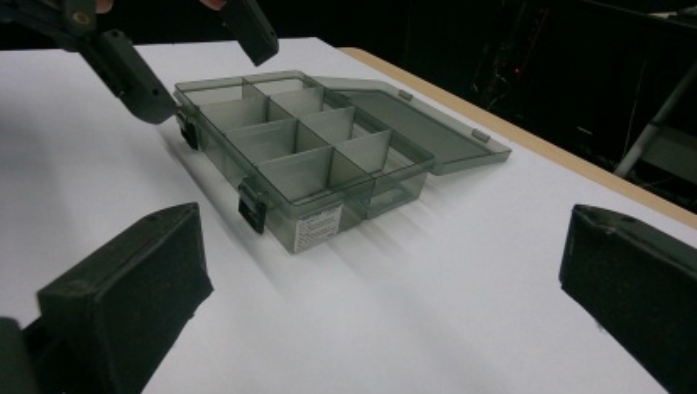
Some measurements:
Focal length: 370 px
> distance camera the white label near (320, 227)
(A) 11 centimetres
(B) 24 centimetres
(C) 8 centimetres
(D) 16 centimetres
(B)
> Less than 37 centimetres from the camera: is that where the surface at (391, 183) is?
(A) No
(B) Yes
(B)
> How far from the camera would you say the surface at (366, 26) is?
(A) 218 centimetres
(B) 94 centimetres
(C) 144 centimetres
(C)
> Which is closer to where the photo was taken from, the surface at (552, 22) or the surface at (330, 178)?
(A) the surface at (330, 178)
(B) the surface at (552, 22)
(A)
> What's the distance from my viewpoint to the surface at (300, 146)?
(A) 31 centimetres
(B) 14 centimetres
(A)
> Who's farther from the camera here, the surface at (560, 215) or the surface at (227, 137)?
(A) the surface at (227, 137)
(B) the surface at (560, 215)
(B)
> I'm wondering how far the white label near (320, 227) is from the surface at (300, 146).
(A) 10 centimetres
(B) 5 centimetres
(A)
